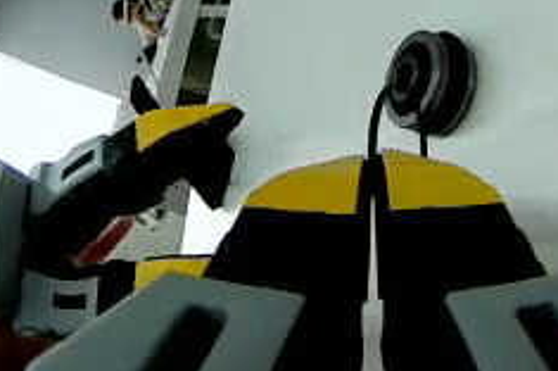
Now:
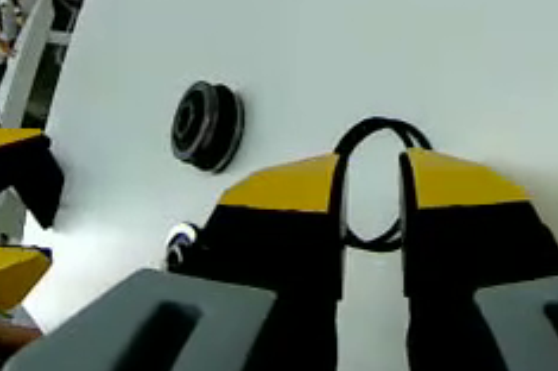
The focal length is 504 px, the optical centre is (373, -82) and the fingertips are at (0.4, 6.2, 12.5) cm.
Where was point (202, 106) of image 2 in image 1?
[428, 59]
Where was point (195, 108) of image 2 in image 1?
[419, 62]
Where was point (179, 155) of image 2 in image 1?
[397, 121]
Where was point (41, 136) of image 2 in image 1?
[231, 112]
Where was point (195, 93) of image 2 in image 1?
[415, 46]
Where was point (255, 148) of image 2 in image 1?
[495, 105]
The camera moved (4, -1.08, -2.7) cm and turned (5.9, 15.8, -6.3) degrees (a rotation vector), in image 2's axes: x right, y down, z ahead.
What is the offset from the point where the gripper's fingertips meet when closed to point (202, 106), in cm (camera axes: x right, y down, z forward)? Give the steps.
In image 1: (428, 59)
Lens distortion: too large to triangulate
Estimated depth ≈ 21.2 cm
Right of the camera ≈ -7.9 cm
Down from the camera ≈ 8.7 cm
Offset = (right, down, depth) - fingertips = (-7.9, 8.7, 21.2) - (0.4, 6.2, 12.5) = (-8.3, 2.5, 8.7) cm
If I closed now, would that point be between the fingertips? no
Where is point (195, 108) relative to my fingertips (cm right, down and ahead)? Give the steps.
In image 1: (419, 62)
Lens distortion: too large to triangulate
Estimated depth ≈ 21.1 cm
Right of the camera ≈ -8.2 cm
Down from the camera ≈ 8.7 cm
Offset = (right, down, depth) - fingertips = (-8.2, 8.7, 21.1) - (0.4, 6.2, 12.5) = (-8.6, 2.5, 8.6) cm
If I closed now, would that point be between the fingertips? no
